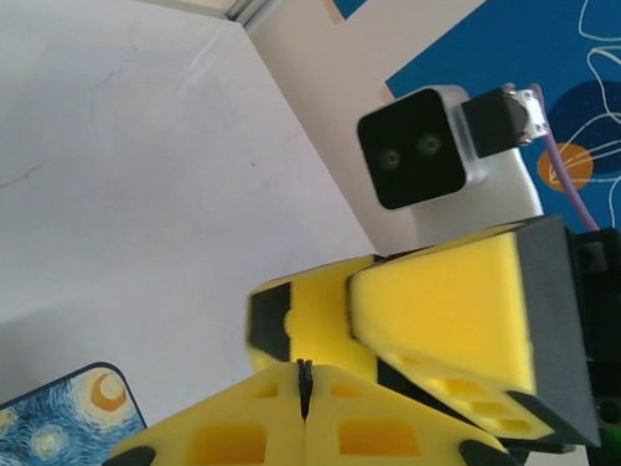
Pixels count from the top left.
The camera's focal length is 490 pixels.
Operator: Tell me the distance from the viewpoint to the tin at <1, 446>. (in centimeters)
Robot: About 21.6 centimeters
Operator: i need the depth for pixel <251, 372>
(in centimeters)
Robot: About 43.8 centimeters
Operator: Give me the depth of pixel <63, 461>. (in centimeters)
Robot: About 23.1 centimeters
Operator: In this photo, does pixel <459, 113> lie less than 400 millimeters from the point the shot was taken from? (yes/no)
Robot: Yes
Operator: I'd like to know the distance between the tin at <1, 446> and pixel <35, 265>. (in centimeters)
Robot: About 15.5 centimeters
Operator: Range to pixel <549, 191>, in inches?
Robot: About 24.1 inches
